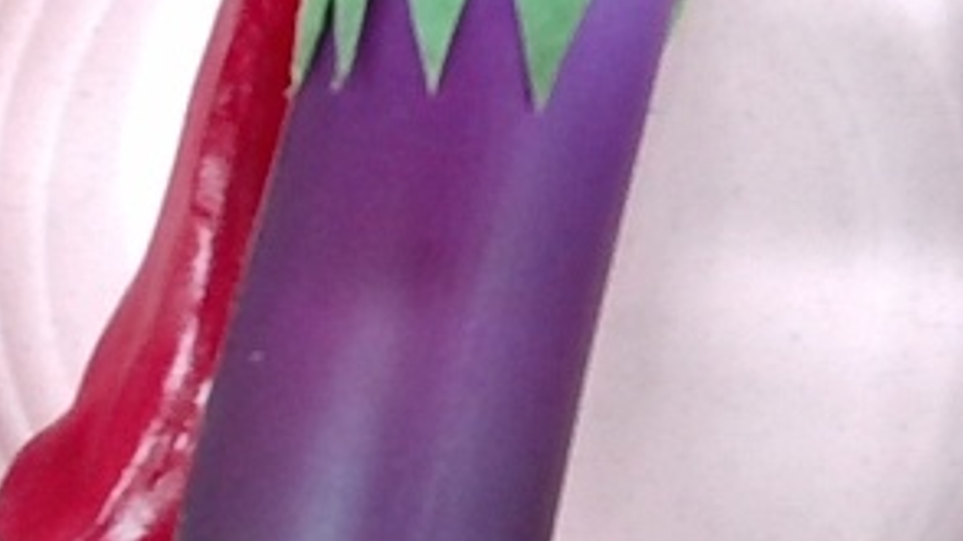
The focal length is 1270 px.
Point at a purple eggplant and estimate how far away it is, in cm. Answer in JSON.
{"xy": [388, 427], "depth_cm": 11.4}
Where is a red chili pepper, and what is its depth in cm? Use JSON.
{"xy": [90, 500], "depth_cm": 17.5}
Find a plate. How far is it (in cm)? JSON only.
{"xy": [925, 319], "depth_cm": 18.3}
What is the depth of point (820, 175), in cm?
18.1
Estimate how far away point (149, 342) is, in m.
0.172
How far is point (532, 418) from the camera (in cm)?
11.8
